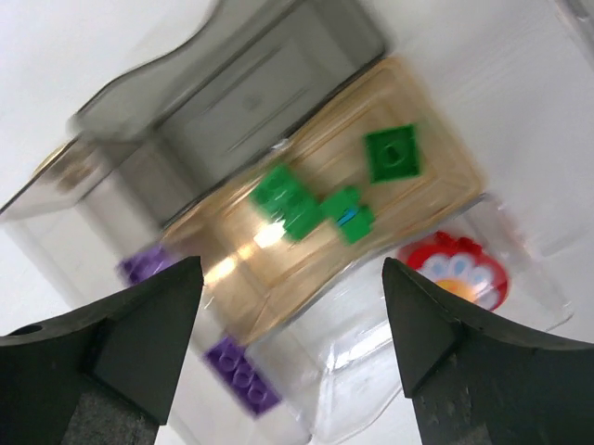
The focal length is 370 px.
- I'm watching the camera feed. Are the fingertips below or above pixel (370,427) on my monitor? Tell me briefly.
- The fingertips appear above pixel (370,427) in the photo.
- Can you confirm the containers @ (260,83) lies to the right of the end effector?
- No.
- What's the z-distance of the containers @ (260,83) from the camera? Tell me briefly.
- 0.244 m or so.
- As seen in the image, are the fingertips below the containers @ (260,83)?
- Yes.
